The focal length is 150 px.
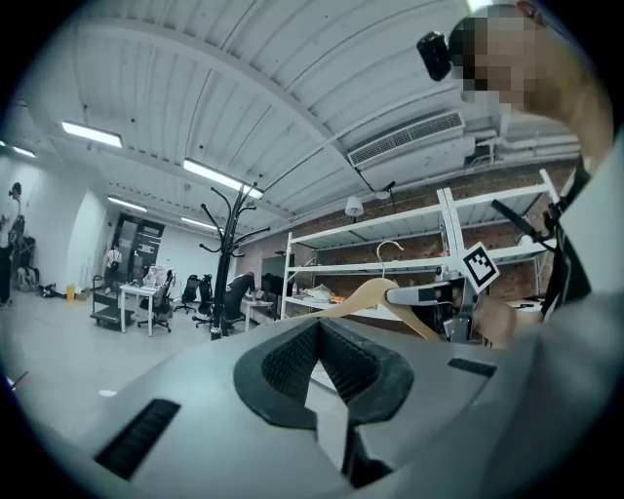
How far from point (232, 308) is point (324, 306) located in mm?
1870

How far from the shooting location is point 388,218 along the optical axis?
131.0 centimetres

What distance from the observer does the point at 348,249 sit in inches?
87.44

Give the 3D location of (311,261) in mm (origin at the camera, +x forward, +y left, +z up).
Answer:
(2584, 51, -244)

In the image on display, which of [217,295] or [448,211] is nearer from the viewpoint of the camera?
[217,295]

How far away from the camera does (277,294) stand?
271.7cm

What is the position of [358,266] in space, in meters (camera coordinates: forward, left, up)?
(1.419, -0.436, -0.185)

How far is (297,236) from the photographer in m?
3.225

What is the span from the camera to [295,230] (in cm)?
332.3

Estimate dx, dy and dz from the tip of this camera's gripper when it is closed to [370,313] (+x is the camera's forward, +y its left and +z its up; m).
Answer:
(1.083, -0.493, -0.527)

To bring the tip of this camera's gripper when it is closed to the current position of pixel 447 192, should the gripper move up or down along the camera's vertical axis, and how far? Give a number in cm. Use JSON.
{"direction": "up", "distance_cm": 50.2}

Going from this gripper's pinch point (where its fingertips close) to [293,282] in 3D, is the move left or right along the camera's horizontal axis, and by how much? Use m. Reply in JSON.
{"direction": "left", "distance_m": 0.321}

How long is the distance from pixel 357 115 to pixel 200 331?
4.342 meters

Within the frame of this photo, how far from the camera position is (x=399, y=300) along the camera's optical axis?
206mm

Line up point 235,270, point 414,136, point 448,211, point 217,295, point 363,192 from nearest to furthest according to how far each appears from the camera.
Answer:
point 217,295 < point 448,211 < point 414,136 < point 363,192 < point 235,270

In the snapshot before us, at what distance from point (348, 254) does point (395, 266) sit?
1054 millimetres

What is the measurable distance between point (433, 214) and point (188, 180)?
11.386ft

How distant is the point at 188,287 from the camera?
365.5 cm

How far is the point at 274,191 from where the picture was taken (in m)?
2.704

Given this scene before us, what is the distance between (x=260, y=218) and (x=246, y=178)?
173.3cm

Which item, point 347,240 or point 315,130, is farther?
point 347,240

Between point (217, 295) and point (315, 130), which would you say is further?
point (315, 130)

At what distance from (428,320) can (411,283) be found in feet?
4.727

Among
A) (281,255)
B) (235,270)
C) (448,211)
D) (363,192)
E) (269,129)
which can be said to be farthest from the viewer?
(235,270)

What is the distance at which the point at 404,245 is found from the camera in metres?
1.677

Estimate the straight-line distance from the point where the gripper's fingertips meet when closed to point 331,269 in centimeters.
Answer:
149.1

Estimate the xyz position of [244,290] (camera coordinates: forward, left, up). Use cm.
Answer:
(260.8, 134.5, -82.8)
